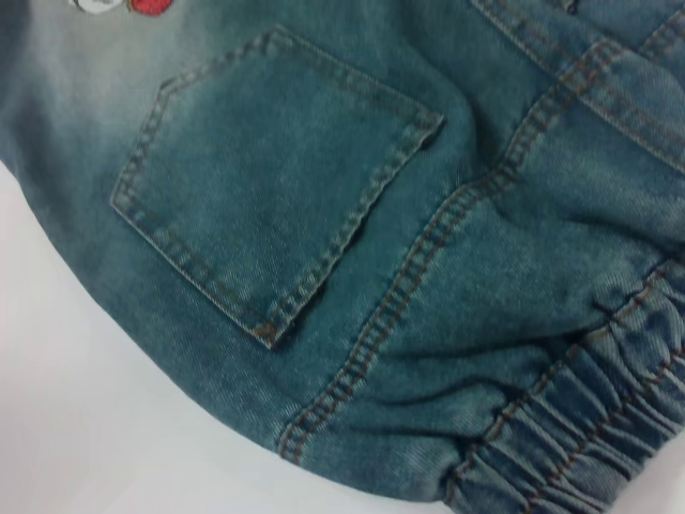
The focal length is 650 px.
does the surface at <265, 268> exceed 0.6 metres in distance from the camera
Reply YES or NO.

NO.

does the surface at <627, 428> exceed 0.5 metres in distance from the camera
Reply YES or NO.

NO.

does the surface at <423, 358> exceed 0.4 metres in distance from the camera
Reply YES or NO.

NO.

does the surface at <139, 347> exceed 0.7 metres in distance from the camera
Reply YES or NO.

NO.

does the surface at <277, 224> exceed 0.14 metres in distance from the camera
Reply YES or NO.

YES.

does the surface at <97, 246> exceed 0.13 metres in distance from the camera
Reply YES or NO.

YES.

how far away is the surface at <110, 324> from the camera in this shot
(in m) Roughly is fine. Tell me briefly.

0.29 metres, roughly.

